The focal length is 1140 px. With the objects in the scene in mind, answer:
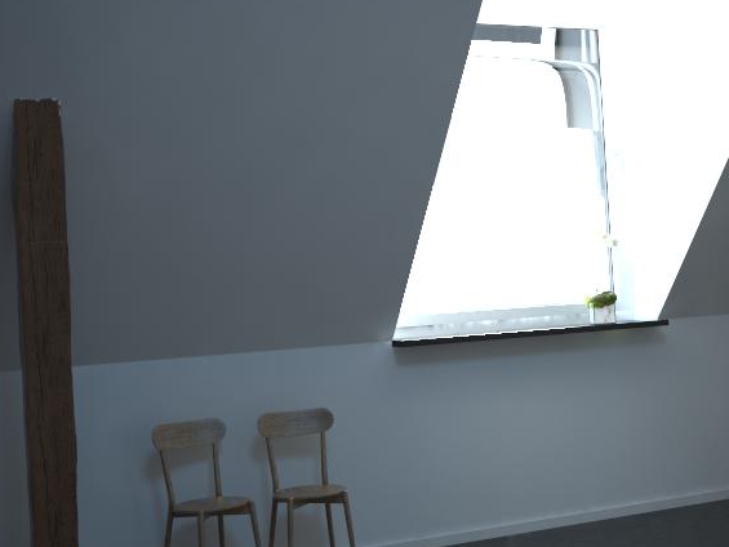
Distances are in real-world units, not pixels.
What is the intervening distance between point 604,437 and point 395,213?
1704 mm

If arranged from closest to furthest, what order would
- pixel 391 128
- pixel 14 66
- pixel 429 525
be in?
pixel 14 66
pixel 391 128
pixel 429 525

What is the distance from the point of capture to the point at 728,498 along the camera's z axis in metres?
5.75

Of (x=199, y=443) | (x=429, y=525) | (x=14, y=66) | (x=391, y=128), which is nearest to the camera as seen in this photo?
(x=14, y=66)

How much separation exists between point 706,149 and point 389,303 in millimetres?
1661

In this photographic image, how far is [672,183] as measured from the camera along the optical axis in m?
5.48

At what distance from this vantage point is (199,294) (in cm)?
462

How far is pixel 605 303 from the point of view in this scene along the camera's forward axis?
5499 mm

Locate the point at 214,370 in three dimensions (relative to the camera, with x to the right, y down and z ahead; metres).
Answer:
(-0.62, 0.41, 4.85)

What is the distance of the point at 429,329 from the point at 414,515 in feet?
2.87

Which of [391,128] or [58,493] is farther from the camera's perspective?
[391,128]

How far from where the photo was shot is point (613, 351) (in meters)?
5.55

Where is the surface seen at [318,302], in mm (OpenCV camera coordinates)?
(-193, 123, 4850)

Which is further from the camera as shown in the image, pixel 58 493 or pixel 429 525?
pixel 429 525

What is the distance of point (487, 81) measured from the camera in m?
11.3

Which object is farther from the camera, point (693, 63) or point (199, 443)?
point (693, 63)

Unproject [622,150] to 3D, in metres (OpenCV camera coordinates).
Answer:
(1.32, -0.63, 5.78)

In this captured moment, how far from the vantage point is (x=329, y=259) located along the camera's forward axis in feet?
15.5

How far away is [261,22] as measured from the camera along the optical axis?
3.95 metres

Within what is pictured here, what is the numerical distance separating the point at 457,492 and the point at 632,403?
1037mm

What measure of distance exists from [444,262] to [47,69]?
59.0 ft

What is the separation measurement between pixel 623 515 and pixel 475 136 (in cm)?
1682

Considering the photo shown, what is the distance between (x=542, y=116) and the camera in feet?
37.6
